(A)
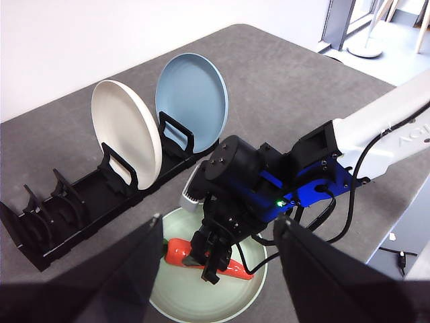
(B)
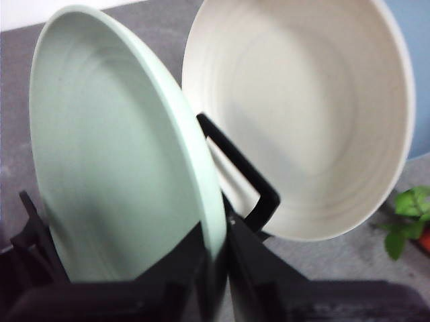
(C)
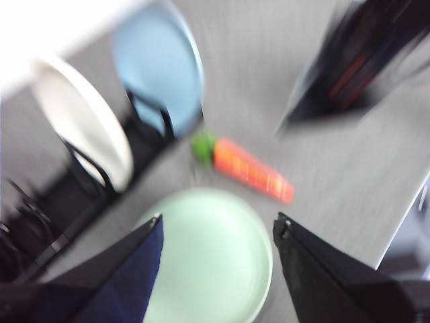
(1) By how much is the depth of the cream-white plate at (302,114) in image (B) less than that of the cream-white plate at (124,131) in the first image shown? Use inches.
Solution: 13.7 in
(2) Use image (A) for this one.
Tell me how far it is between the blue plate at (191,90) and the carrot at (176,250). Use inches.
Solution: 12.9 in
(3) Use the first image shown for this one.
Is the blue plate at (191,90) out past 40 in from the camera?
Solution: No
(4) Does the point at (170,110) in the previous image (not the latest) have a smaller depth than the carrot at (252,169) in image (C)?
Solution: Yes
